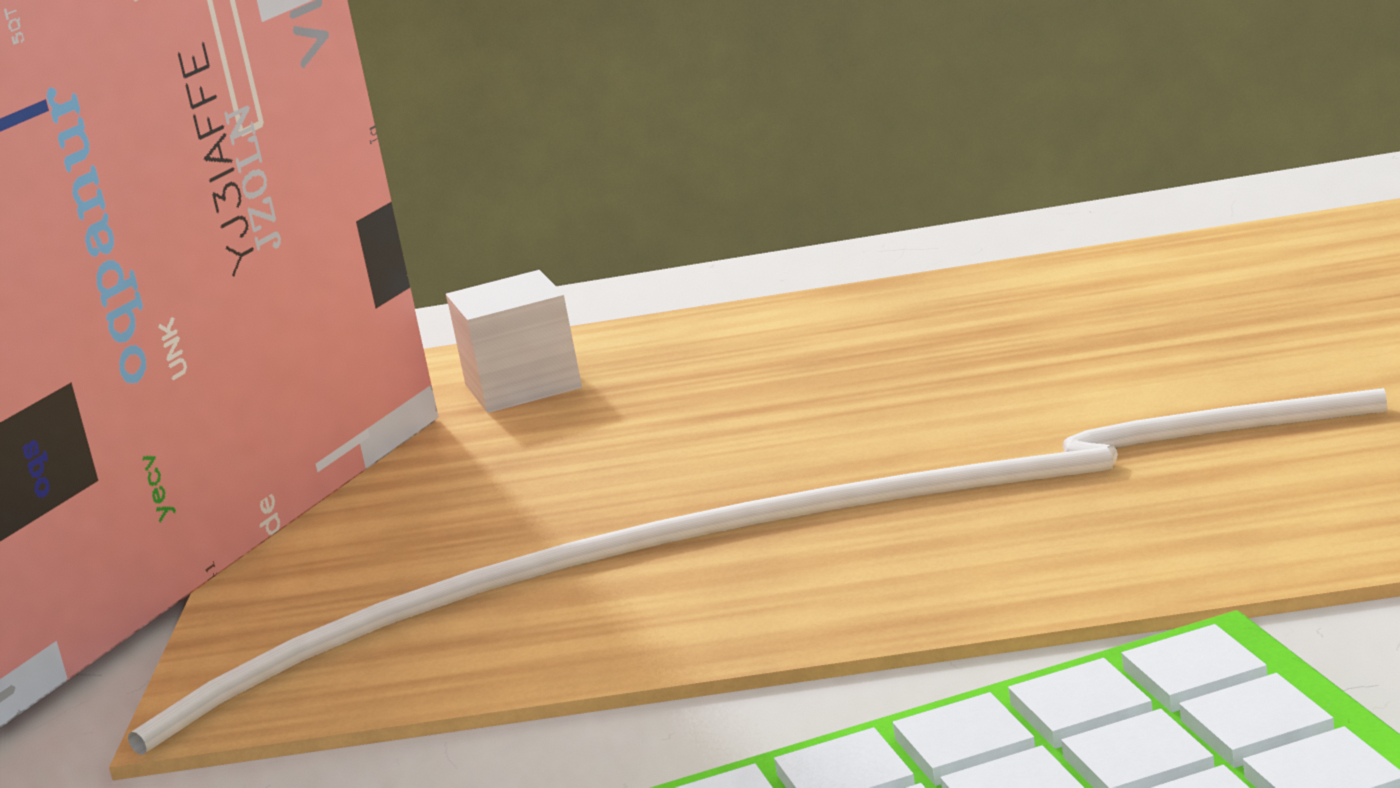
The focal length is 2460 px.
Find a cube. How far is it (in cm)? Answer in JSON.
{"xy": [514, 340], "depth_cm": 56.2}
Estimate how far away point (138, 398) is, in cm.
48.0
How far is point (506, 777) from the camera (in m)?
0.41
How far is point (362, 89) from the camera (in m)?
0.54
